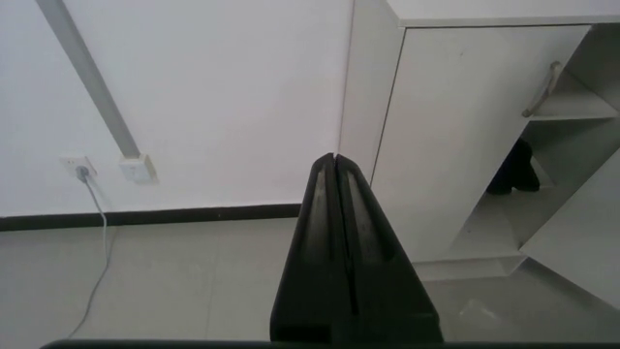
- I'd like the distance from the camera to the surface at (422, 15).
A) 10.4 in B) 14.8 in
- B
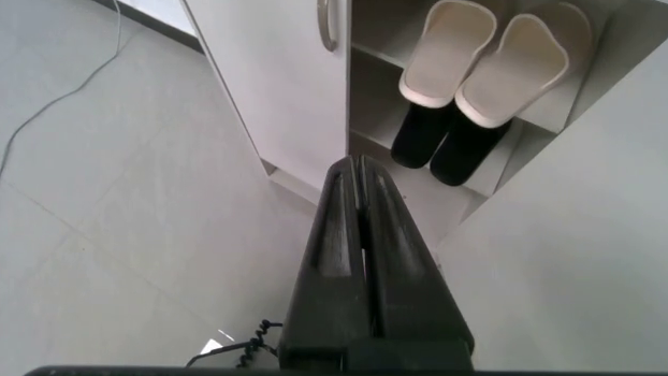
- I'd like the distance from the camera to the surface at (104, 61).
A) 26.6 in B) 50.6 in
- B
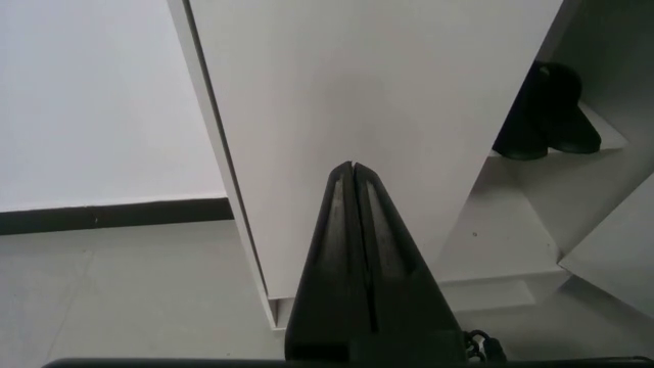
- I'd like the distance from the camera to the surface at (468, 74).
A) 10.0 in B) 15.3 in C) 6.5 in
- A
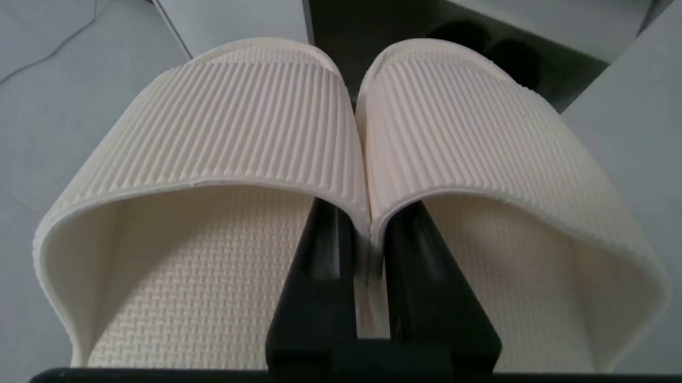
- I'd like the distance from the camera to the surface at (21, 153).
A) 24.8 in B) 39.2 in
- B
